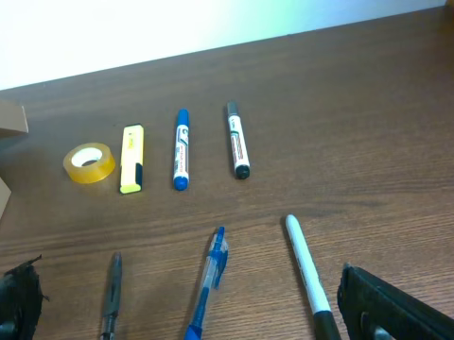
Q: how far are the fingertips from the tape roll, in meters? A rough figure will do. 0.28 m.
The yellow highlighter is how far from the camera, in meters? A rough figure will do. 0.37 m.
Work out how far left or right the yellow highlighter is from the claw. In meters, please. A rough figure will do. 0.07 m left.
